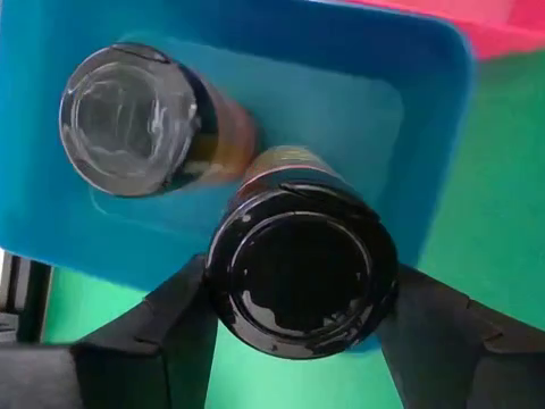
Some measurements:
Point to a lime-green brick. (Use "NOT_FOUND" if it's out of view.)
NOT_FOUND

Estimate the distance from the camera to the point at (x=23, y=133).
7 inches.

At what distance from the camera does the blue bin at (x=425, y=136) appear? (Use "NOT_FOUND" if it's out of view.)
7 inches.

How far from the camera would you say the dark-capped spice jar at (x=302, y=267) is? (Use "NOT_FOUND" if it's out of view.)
3 inches.

